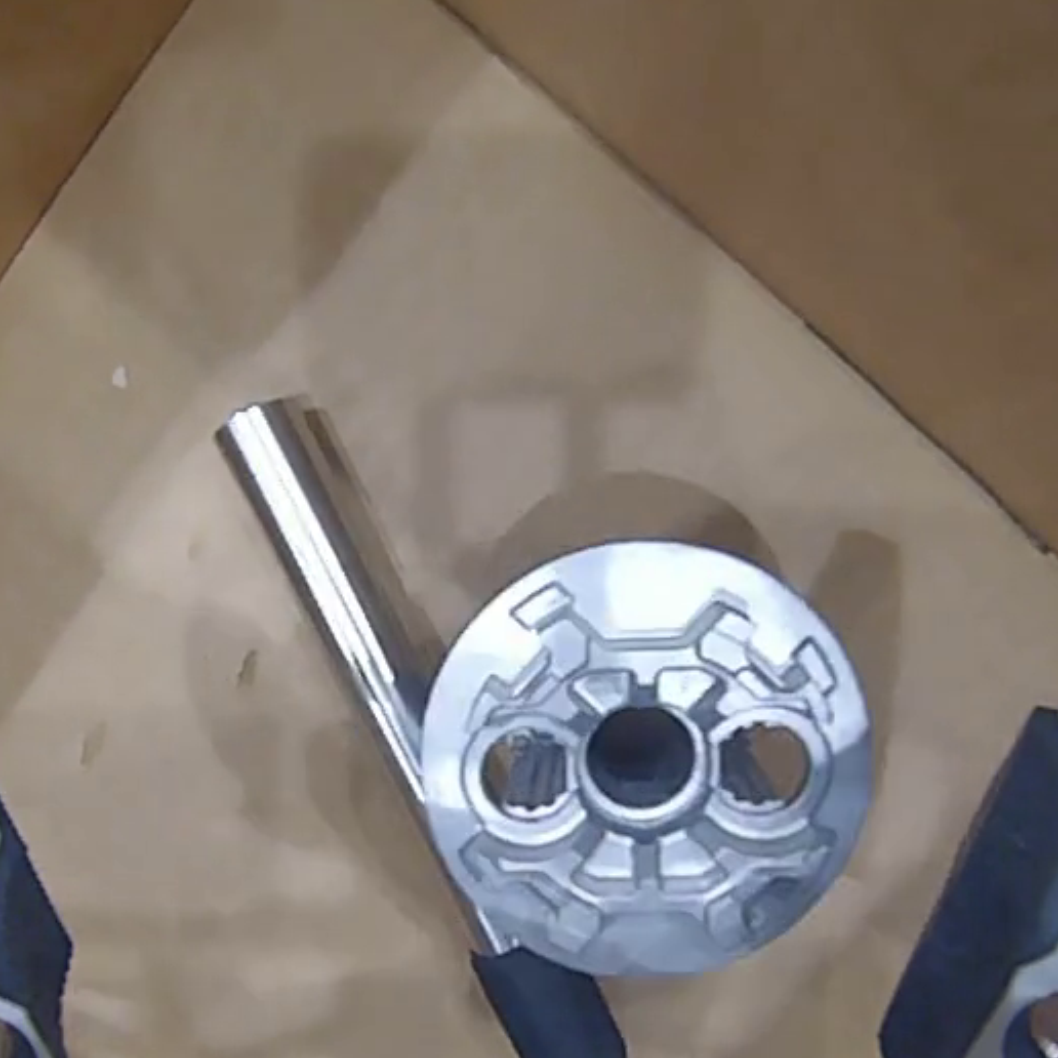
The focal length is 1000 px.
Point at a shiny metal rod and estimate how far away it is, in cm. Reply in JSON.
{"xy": [339, 579], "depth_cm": 16.6}
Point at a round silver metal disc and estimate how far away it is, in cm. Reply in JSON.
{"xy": [655, 774], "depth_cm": 11.9}
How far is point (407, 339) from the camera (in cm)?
17.2
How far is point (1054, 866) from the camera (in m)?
0.086
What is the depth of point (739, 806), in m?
0.121
